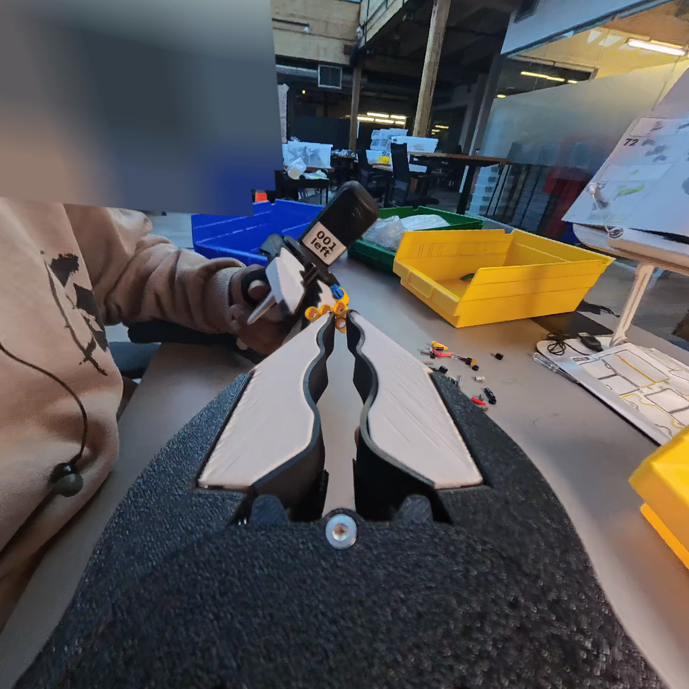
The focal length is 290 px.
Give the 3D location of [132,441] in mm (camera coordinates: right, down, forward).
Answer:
(-186, 85, 254)

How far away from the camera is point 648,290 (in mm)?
2694

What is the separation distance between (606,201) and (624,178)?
2.8 cm

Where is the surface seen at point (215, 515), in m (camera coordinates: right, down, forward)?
(-0.026, 0.034, 0.057)

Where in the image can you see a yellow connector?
[341, 308]

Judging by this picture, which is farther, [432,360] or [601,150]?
[601,150]

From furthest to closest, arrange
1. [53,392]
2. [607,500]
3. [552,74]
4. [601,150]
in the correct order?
[552,74], [601,150], [607,500], [53,392]

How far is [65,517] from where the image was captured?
18.9cm

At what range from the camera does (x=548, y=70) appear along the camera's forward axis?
425.8 centimetres

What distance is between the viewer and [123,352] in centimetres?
41.8

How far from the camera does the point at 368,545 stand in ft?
0.163

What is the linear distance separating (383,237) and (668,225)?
42.4 cm

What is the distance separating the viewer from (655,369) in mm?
357

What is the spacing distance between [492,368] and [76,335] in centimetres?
43.3

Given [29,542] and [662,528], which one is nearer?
[29,542]

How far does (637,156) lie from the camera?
0.332 metres

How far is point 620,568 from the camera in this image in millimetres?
194

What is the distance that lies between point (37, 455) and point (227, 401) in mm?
191
